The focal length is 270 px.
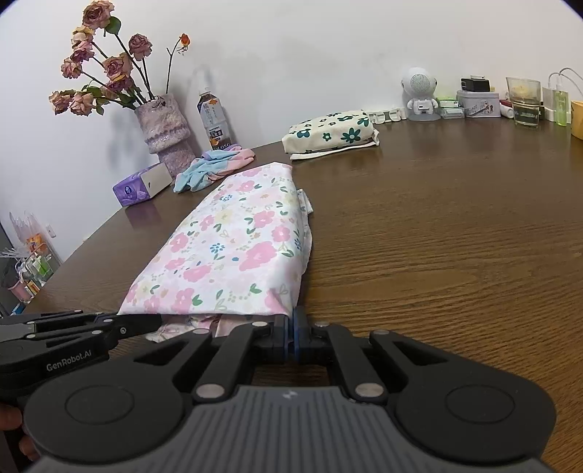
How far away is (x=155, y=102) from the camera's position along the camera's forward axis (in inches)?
23.16

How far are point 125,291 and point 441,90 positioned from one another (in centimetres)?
78.3

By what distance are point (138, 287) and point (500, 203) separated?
33.0cm

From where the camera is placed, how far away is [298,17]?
0.502 meters

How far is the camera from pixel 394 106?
0.597m

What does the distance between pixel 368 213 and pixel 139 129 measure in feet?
2.823

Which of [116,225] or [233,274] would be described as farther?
[116,225]

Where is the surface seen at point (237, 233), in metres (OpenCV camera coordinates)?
(-0.039, -0.010, 0.194)

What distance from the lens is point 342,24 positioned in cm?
49.5

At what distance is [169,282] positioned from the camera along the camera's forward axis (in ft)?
0.552

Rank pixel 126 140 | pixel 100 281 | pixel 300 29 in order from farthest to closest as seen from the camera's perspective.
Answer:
1. pixel 126 140
2. pixel 300 29
3. pixel 100 281

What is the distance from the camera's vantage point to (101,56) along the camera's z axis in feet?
1.883

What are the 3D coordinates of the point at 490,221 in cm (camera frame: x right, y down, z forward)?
(17.9, -2.2, 19.6)

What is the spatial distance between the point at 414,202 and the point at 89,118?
1144mm

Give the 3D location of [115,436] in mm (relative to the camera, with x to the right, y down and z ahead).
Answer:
(-34, 37, 34)

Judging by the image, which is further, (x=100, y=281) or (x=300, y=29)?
(x=300, y=29)

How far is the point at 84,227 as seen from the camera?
1.123 meters

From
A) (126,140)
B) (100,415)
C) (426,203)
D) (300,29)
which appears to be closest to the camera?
(100,415)

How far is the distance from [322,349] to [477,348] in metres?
0.099

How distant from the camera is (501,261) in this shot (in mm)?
157

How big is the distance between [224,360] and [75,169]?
4.400 feet

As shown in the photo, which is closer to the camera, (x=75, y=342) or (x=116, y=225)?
(x=75, y=342)

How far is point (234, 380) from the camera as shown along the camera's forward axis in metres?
0.062
